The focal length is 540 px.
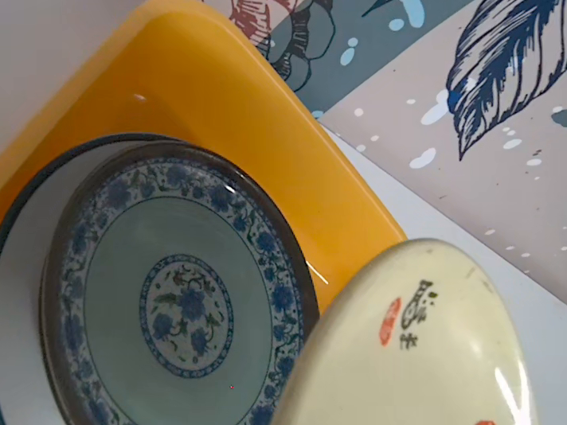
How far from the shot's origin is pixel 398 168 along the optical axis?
1.748ft

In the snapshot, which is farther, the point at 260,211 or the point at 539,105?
the point at 539,105

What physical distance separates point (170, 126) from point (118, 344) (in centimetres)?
14.4

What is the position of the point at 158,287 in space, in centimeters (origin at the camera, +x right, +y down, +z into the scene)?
(-5.6, 3.2, 23.2)

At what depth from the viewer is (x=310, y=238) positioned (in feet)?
1.190

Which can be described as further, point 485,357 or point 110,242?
point 110,242

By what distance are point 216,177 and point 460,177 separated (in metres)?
0.351

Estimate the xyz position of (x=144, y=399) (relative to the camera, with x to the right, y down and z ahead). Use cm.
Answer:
(-5.7, 7.2, 21.0)

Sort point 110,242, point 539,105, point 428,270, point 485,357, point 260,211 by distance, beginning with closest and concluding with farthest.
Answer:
point 428,270 < point 485,357 < point 110,242 < point 260,211 < point 539,105

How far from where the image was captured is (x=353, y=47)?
419 millimetres

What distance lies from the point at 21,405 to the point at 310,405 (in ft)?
0.377

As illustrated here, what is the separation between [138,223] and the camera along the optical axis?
9.15 inches

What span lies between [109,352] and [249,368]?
7.7 centimetres

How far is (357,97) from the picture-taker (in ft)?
1.509

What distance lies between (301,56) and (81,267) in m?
0.270

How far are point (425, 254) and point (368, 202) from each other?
19.9 centimetres

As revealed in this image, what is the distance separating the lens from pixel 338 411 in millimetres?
122

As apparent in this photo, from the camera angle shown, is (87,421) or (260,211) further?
(260,211)

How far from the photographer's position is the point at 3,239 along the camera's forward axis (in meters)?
0.188

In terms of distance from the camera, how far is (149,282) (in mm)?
229

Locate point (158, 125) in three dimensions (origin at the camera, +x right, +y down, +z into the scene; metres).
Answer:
(-0.074, -0.046, 0.310)

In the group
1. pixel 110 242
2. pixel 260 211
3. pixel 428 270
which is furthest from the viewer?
pixel 260 211

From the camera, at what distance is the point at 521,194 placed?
0.576 metres
